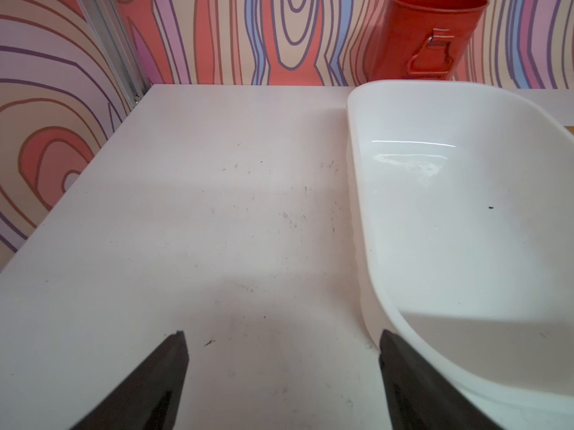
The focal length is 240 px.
Q1. What's the camera depth reading for the spot at <45, 337> (millimeters)?
A1. The spot at <45, 337> sits about 160 mm away.

Q2. distance from camera to the box near <457, 223> (millimeters)?
A2. Close to 215 mm.

Q3. Camera-to-spot at <212, 98> range (millimeters)?
A3. 356 mm or so.

Q4. Depth check: is the spot at <558, 109> in front of the spot at <551, 167> from the camera's point of view? True or false?
A4. false

Q5. Measure how far the box near <457, 223> and the spot at <558, 109> are from each other. (Unit: millimeters)
A5. roughly 283 mm

